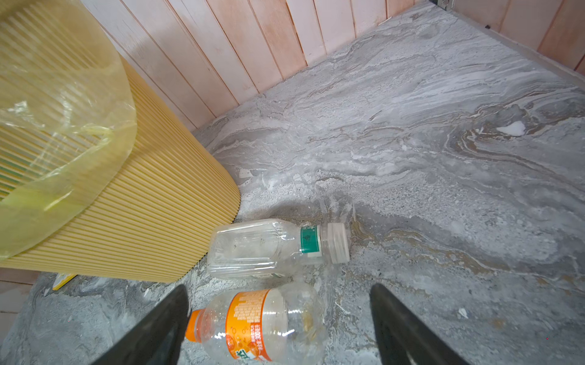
Q: Is the yellow lattice bin located at (141, 233) to the right of the fingers?
[a] Yes
[b] No
A: [b] No
Q: Imagine someone sliding the white-capped bottle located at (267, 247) over to the yellow lattice bin located at (141, 233). Right or left, in the image?
[a] right
[b] left
A: [b] left
